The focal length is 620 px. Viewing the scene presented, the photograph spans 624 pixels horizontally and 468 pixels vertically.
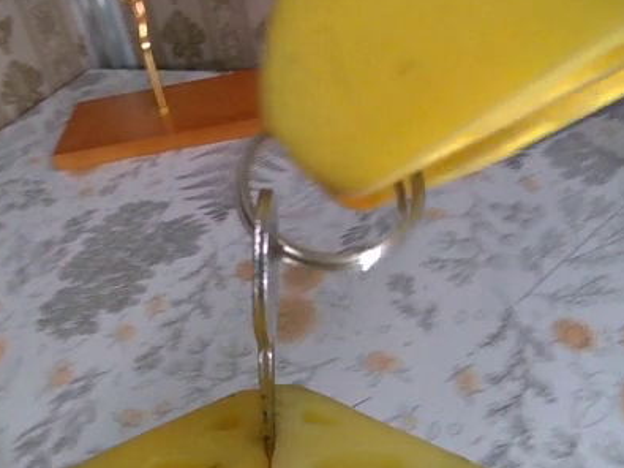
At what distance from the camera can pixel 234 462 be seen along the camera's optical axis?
0.07m

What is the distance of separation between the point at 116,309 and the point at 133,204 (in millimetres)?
126

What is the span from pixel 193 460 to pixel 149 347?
0.33 m

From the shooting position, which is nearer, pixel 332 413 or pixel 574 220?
pixel 332 413

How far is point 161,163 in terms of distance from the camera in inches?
22.23

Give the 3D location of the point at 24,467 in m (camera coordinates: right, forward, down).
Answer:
(-0.154, 0.324, 0.125)

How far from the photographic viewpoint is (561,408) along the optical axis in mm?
316

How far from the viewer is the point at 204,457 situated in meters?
0.07

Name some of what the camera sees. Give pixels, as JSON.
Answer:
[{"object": "key", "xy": [261, 321]}, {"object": "ring", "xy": [305, 260]}]

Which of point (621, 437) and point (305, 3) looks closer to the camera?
point (305, 3)

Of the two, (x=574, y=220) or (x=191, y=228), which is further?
(x=191, y=228)

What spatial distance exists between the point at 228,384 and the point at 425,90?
321mm

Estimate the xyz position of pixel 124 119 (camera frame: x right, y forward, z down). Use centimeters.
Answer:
(-19.3, 61.2, -11.8)

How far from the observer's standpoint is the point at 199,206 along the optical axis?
0.50 metres

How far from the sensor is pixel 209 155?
0.56 metres

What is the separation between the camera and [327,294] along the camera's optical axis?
0.40m

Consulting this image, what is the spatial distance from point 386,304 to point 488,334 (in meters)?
0.06

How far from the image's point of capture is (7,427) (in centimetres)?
34.6
